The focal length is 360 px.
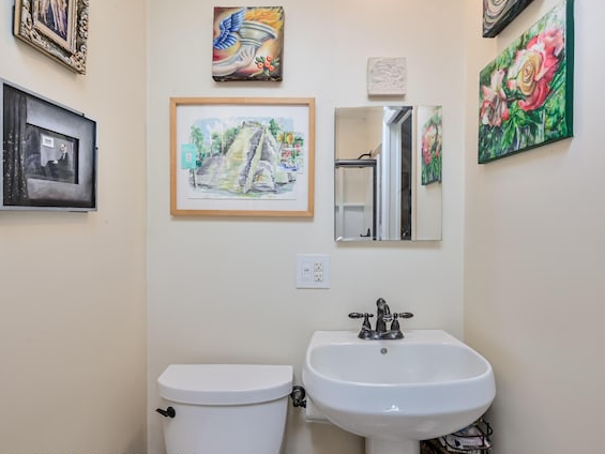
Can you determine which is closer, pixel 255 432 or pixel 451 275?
pixel 255 432

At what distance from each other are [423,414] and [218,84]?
4.28 ft

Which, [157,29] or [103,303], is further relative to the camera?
[157,29]

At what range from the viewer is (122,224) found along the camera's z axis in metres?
1.26

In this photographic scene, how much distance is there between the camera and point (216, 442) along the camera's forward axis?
116 centimetres

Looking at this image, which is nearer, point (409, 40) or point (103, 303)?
point (103, 303)

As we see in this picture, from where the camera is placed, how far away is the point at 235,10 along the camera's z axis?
1.37 m

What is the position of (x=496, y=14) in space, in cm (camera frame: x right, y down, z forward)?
(58, -64, 106)

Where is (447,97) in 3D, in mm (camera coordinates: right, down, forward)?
(559, -497, 1366)

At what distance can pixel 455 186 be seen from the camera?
1.38m

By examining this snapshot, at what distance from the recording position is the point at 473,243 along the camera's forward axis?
1297 mm

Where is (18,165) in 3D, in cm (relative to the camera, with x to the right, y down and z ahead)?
(-63, -14, 81)

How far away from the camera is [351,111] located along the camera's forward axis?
136 centimetres

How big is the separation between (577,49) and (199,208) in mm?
1230

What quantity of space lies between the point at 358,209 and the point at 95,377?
1029 millimetres

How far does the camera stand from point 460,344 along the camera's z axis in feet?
3.99

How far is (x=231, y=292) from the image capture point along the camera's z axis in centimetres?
141

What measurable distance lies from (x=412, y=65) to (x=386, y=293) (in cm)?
88

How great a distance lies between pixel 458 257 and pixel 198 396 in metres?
1.06

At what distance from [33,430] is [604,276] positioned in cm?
133

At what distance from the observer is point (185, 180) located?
1.41 metres
